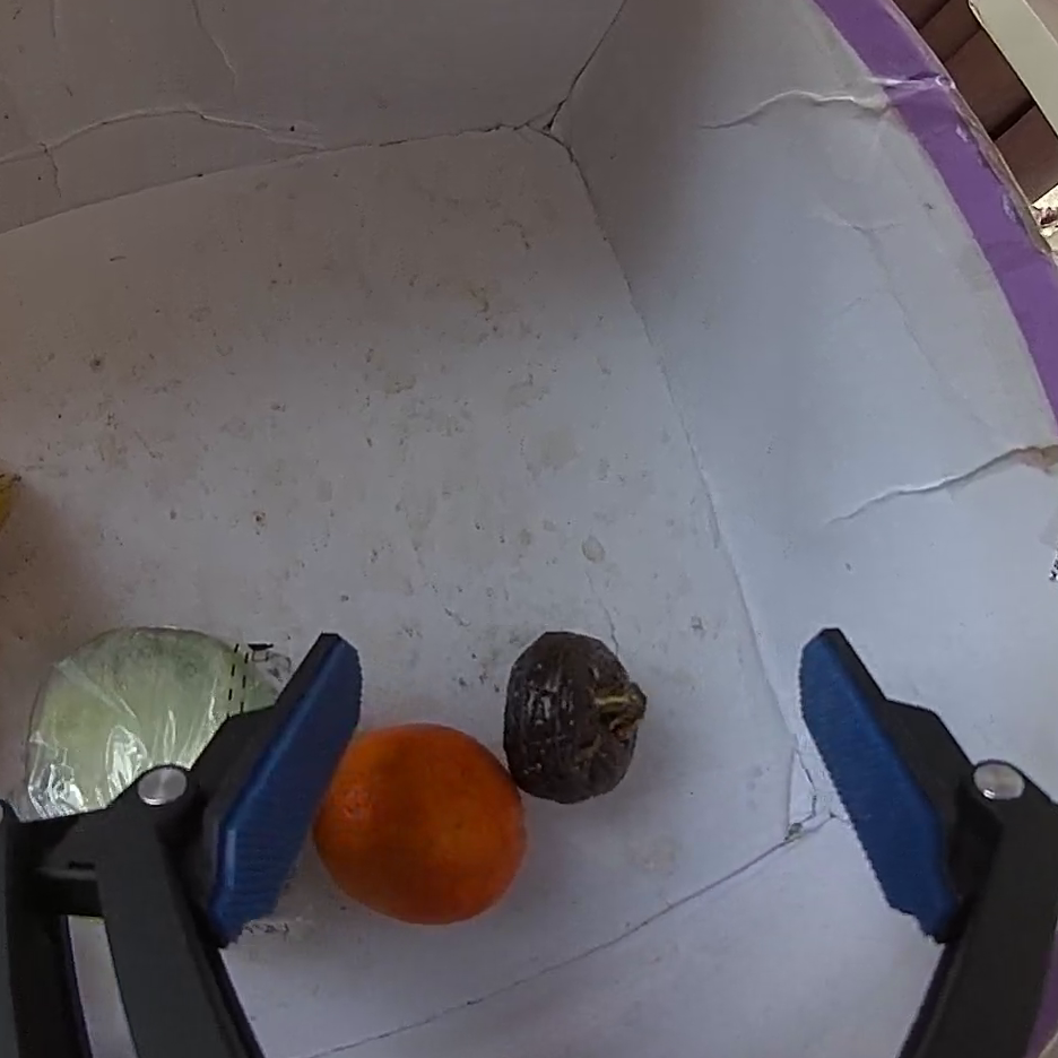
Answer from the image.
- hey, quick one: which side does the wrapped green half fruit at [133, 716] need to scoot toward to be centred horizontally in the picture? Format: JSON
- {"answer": "right"}
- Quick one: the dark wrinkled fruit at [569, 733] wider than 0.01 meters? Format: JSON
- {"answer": true}
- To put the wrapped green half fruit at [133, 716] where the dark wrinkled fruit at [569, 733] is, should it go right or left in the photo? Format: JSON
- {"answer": "right"}
